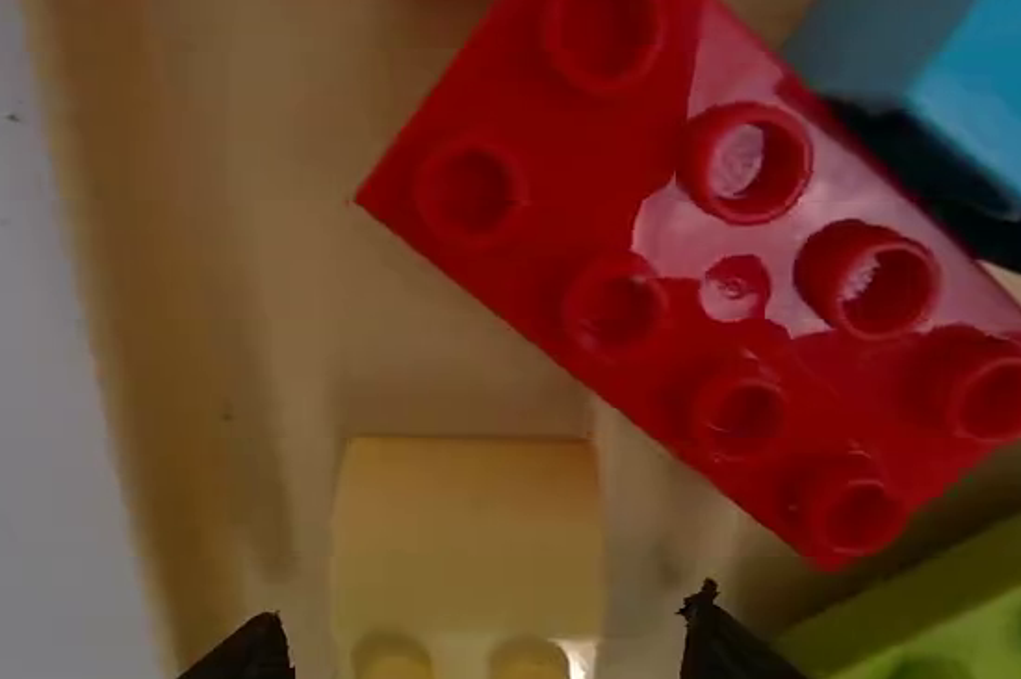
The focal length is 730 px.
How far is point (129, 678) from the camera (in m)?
0.124
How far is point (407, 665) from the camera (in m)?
0.086
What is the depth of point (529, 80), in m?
0.062
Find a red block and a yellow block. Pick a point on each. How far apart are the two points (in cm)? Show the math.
Red block: at (691, 249), depth ≈ 6.7 cm
Yellow block: at (468, 535), depth ≈ 8.7 cm
Offset across the image ≈ 3.7 cm
Depth offset = 8.7 - 6.7 = 2.0 cm
Straight-line distance = √(offset across the image² + depth offset²) = √(3.7² + 2.0²) = 4.2 cm
